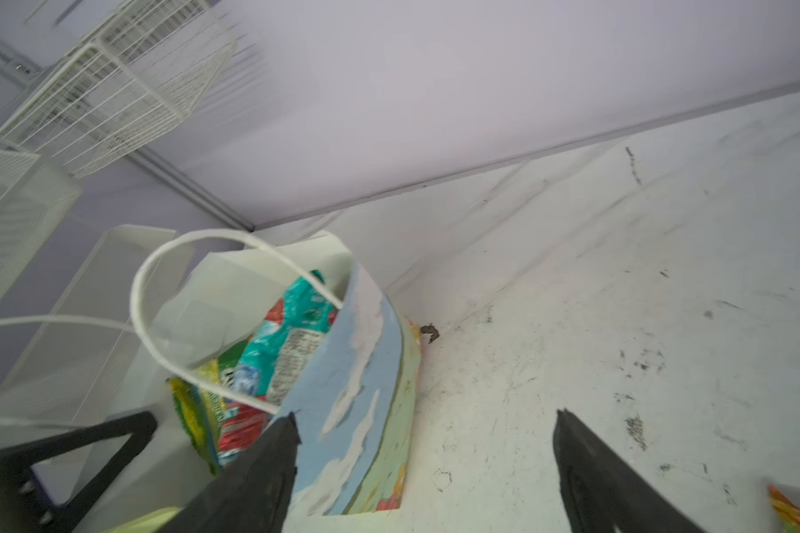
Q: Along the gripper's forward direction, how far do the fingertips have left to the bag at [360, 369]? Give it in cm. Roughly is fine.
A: Still 11 cm.
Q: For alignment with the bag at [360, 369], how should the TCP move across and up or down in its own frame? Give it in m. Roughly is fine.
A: Shift 0.05 m to the left and 0.09 m down.
